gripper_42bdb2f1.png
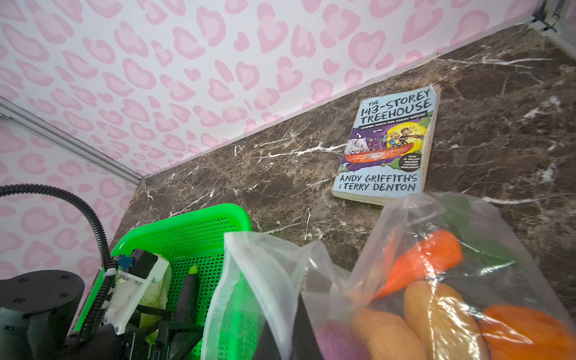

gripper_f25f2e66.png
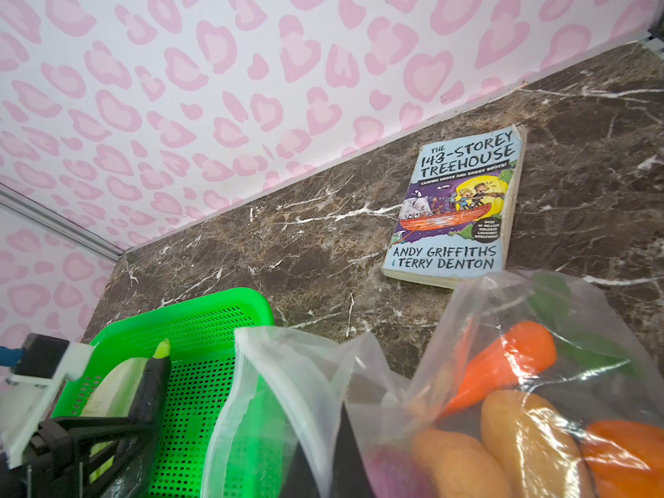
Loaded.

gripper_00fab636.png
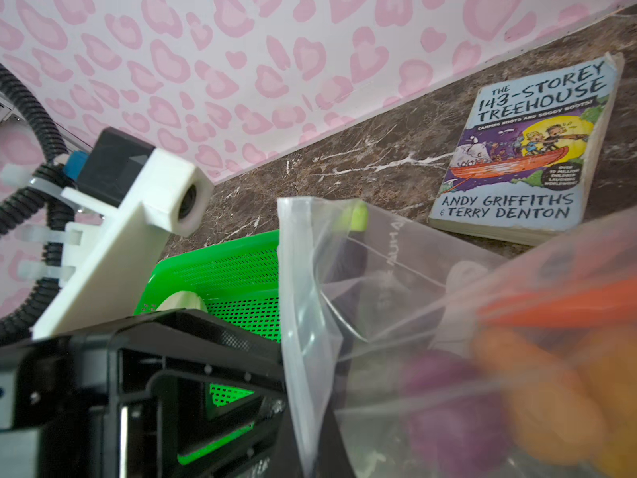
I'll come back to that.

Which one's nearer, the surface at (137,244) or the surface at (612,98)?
The surface at (137,244)

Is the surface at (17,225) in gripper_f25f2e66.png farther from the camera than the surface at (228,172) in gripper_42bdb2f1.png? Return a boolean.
True

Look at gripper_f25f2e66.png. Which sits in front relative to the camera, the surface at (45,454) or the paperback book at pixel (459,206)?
The surface at (45,454)

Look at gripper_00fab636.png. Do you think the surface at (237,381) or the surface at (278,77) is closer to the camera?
The surface at (237,381)

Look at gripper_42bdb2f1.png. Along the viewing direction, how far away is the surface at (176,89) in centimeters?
Approx. 51.9cm

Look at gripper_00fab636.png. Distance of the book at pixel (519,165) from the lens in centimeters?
Approx. 29.3cm

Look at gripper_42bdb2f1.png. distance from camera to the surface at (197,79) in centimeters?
Approx. 49.6cm

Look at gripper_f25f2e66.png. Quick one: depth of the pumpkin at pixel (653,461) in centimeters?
Approx. 15.3cm

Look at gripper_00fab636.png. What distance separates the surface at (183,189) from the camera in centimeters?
Approx. 11.8cm

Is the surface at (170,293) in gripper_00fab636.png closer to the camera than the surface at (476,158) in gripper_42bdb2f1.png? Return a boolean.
False

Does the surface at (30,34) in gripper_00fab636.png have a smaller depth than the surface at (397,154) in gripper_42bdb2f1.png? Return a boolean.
False

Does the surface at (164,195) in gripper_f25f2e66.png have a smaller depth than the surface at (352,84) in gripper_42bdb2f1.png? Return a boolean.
False

